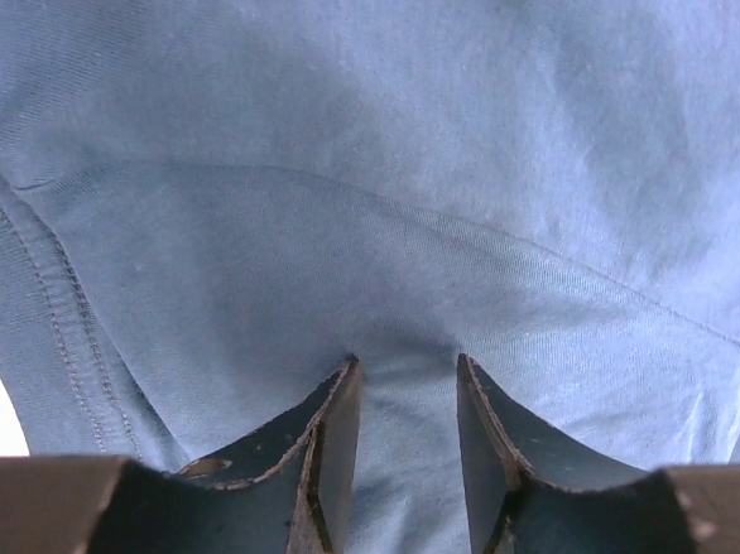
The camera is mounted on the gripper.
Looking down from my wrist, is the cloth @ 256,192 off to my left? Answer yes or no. Yes.
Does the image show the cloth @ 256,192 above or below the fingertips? Above.
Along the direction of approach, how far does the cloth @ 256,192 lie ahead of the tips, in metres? 0.018 m.
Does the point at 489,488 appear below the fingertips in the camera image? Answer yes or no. Yes.
